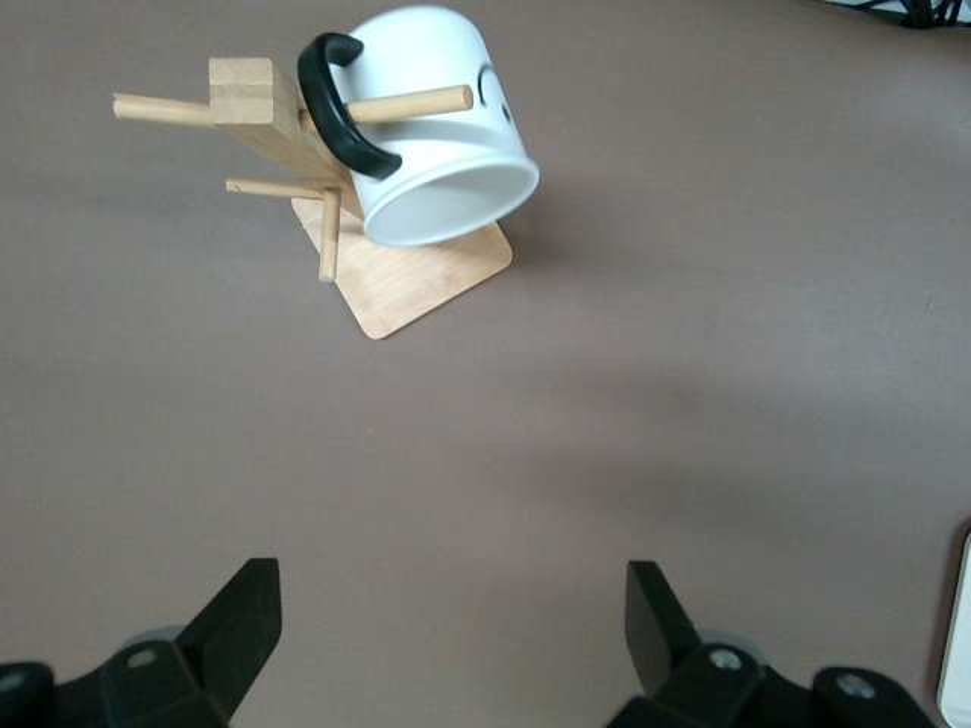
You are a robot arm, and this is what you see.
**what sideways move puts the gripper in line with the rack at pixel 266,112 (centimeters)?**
7.6 cm left

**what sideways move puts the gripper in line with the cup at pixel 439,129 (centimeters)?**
1.2 cm left

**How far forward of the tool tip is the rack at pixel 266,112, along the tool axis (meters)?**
0.075 m

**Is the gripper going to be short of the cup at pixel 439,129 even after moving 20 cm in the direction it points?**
no

